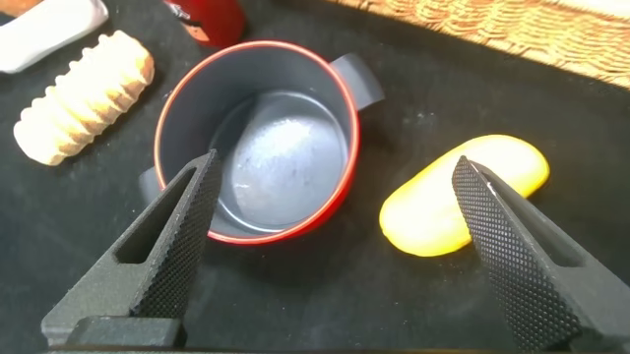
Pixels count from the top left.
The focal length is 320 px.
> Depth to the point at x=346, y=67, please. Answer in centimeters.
22.8 centimeters
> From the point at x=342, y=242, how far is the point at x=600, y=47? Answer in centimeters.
23.9 centimeters
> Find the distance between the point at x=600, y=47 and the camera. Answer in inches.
9.1 inches
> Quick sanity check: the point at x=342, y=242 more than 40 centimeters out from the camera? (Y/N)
N
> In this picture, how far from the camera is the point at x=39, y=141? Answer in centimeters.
29.1 centimeters
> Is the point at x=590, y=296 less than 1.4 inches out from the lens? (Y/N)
N
